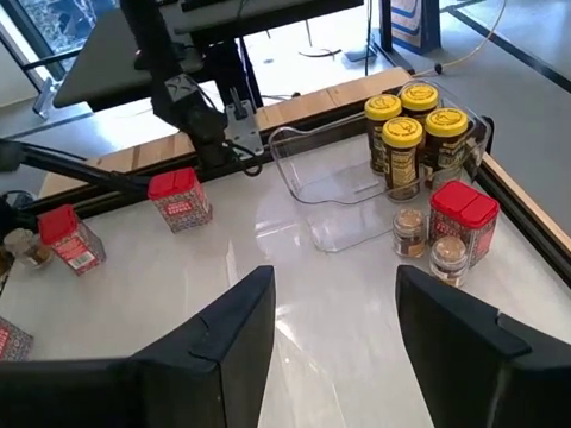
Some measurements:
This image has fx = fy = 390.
**From the camera, how far is the surface at 115,259? I need it in centimetres.**
Maybe 59.6 cm.

**The surface at 343,233 nearer to the lens than the surface at 5,58? True or false?**
true

**From the camera's point of view, is the surface at 95,278 or the surface at 378,279 farther away?**
That would be the surface at 95,278.

**What's the distance to the surface at 384,335 from the camera position? I need it in centimetres.**
Depth: 41.8 cm.

**Report the depth value at the surface at 490,30. I need it in centimetres.**
Approximately 255.2 cm.

